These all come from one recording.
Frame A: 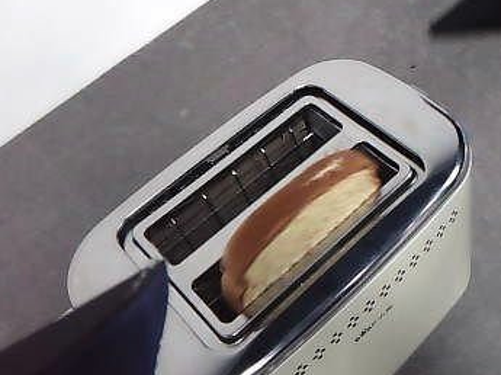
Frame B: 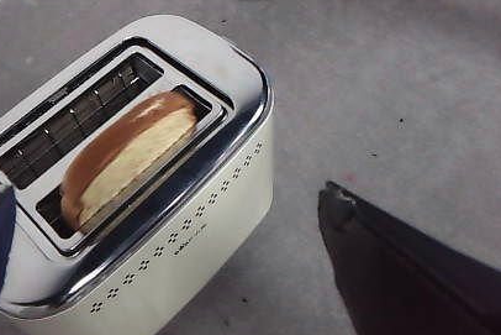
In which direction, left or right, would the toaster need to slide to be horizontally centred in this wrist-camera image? right
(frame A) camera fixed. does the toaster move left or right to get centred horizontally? left
